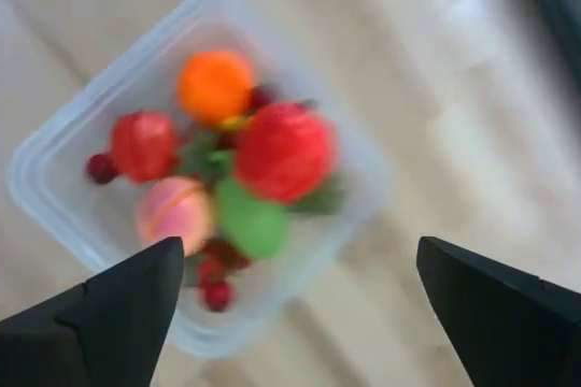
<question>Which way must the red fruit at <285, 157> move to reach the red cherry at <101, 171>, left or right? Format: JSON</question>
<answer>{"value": "left"}</answer>
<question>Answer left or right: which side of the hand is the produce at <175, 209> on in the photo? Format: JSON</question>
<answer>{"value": "left"}</answer>
